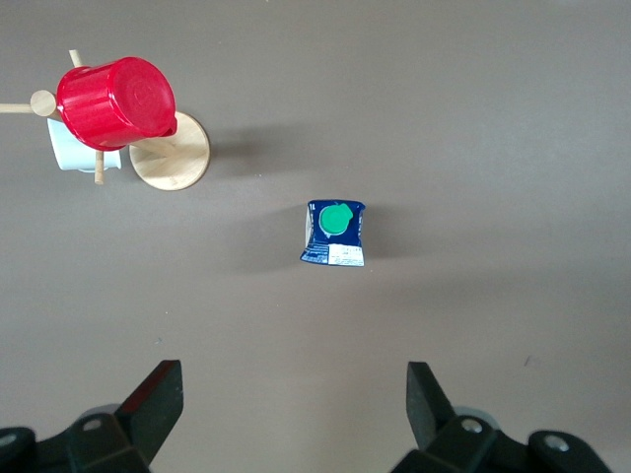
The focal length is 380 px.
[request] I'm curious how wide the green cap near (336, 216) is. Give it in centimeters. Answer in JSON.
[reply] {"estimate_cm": 3.3}
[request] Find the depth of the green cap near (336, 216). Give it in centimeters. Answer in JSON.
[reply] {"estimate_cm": 41.3}
